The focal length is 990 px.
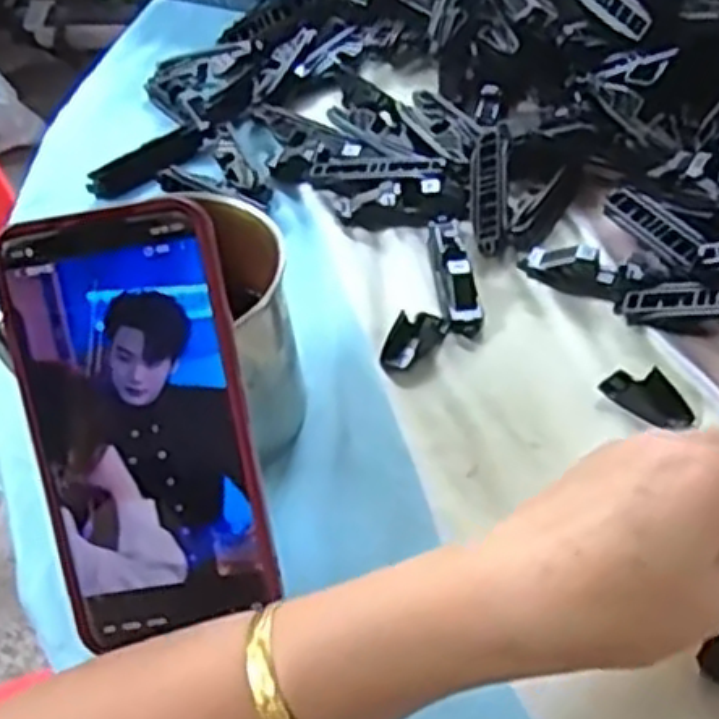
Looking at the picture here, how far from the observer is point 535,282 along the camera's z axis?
1.614 feet

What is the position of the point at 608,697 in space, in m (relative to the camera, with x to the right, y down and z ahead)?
(0.085, 0.115, 0.334)

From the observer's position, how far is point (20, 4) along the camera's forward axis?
2.364m

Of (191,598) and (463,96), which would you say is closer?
(191,598)

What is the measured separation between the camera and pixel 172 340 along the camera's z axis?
1.139 feet

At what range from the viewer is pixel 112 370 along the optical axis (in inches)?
13.71

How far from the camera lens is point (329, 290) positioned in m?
0.508

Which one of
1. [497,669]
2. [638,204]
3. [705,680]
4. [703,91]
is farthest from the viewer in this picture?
[703,91]

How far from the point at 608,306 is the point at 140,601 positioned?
0.835 ft

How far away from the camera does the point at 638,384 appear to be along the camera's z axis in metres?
0.430

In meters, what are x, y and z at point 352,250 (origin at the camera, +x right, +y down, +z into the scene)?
(-0.004, -0.059, 0.532)

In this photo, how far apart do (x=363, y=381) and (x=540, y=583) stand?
0.190 metres

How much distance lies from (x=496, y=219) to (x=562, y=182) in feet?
0.152

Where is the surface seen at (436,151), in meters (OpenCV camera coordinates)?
(0.043, -0.117, 0.556)

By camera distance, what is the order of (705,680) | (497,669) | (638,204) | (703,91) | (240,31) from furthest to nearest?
1. (240,31)
2. (703,91)
3. (638,204)
4. (705,680)
5. (497,669)

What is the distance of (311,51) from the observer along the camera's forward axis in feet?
2.123

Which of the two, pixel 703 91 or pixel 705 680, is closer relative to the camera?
pixel 705 680

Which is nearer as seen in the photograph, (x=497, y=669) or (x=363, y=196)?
(x=497, y=669)

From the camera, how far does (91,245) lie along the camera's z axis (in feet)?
1.133

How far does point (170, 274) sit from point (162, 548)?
0.327ft

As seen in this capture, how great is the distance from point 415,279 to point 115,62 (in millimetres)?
331

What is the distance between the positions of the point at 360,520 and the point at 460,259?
0.152m

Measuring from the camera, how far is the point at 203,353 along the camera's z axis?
0.346 m
